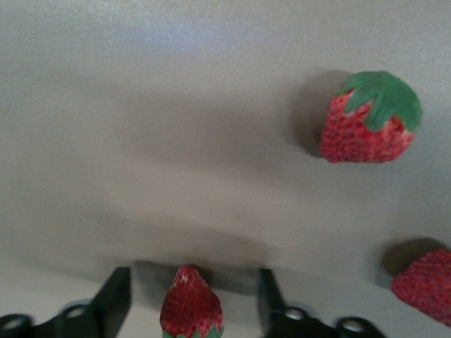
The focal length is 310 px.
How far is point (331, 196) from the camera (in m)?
0.138
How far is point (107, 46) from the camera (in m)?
0.124
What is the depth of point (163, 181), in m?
0.142
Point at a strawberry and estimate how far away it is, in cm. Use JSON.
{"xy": [374, 114], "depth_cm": 10.0}
